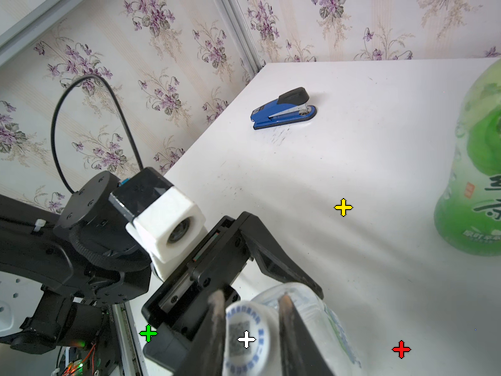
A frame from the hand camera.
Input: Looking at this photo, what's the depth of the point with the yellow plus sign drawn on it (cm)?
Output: 32.1 cm
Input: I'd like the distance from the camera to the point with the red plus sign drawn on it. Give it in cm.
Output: 21.3 cm
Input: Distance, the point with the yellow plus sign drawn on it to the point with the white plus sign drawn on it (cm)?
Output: 27.3 cm
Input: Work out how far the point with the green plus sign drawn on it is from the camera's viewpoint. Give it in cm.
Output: 36.0 cm
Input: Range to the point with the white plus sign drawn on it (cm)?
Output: 9.2 cm
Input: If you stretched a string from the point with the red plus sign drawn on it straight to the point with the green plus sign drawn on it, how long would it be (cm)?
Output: 36.8 cm
